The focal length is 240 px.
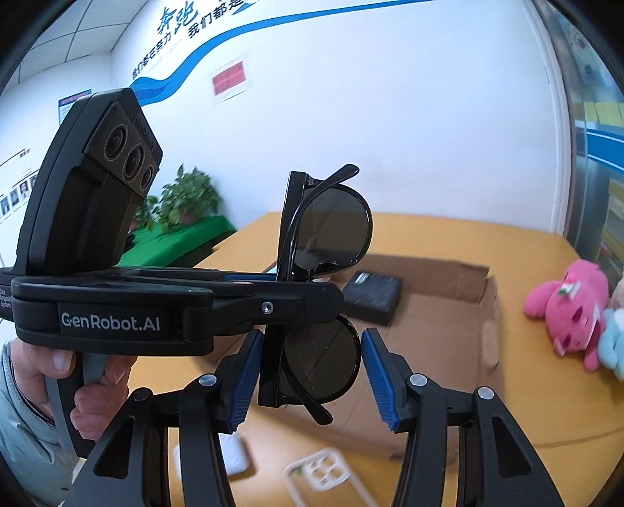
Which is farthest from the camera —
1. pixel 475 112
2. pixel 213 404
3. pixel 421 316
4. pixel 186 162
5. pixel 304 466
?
pixel 186 162

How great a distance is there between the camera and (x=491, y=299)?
35.2 centimetres

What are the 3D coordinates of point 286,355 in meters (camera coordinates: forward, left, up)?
(0.108, 0.012, -0.040)

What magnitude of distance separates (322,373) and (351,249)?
6.2cm

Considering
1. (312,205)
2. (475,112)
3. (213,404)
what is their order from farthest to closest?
1. (475,112)
2. (312,205)
3. (213,404)

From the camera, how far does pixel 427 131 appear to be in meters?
0.655

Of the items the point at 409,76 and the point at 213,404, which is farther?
the point at 409,76

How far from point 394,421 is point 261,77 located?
1173mm

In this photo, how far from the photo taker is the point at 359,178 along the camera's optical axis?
874 millimetres

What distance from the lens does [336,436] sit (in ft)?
0.690

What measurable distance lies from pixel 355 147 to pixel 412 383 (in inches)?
35.57

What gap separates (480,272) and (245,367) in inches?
17.56

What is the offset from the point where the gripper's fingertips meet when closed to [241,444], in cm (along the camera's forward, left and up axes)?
(12.4, 9.7, -20.0)

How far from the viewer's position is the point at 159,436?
5.3 centimetres

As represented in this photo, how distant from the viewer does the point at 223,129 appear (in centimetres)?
101.4

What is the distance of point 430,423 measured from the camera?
5.2 cm

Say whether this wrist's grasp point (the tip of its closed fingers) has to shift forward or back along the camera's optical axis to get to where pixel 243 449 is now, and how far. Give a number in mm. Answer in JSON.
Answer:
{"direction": "forward", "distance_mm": 102}

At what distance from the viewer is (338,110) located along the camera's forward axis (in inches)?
29.67

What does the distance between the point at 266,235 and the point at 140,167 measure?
2.697 feet

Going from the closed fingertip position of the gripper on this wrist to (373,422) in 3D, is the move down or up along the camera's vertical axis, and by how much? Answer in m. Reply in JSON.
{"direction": "down", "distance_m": 0.158}

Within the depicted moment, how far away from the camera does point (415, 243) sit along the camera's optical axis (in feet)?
2.108

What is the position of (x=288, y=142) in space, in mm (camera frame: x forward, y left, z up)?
(920, 103, 548)

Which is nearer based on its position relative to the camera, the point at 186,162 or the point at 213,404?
the point at 213,404

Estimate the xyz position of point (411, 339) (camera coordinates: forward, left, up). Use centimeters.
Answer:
(35.9, -16.4, -11.4)

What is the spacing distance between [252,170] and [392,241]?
77.6 centimetres

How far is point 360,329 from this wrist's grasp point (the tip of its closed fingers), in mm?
296

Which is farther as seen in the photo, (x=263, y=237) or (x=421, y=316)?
(x=263, y=237)
